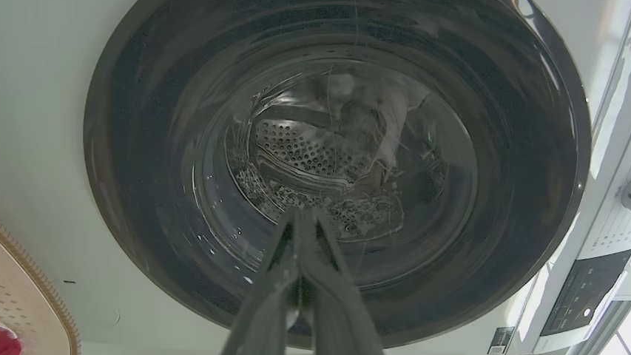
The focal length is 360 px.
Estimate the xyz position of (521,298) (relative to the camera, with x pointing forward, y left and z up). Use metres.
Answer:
(0.439, -0.252, -0.148)

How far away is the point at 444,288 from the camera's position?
0.425 metres

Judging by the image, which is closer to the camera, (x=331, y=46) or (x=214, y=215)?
(x=331, y=46)

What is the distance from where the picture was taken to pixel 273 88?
1.115 feet

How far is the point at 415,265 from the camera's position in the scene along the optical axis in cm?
43.5

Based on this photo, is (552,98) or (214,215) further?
(214,215)

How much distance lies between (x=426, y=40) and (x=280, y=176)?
206 millimetres

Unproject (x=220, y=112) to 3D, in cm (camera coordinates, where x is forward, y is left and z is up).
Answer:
(34.5, 9.0, 6.1)

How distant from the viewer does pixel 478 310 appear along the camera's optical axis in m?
0.420

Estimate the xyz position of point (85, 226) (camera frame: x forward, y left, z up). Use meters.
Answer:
(0.424, 0.281, -0.060)

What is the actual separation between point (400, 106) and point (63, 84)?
0.311 m

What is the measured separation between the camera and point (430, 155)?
374 millimetres

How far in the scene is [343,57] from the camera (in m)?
0.309

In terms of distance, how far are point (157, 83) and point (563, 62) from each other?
312mm

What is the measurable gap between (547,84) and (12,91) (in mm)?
467

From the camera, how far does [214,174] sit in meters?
0.389

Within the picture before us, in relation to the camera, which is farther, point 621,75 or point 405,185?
point 405,185

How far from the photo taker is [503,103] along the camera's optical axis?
300 millimetres

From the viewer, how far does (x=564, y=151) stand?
0.304 meters

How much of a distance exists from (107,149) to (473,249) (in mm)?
385

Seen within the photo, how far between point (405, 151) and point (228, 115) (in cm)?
18.2
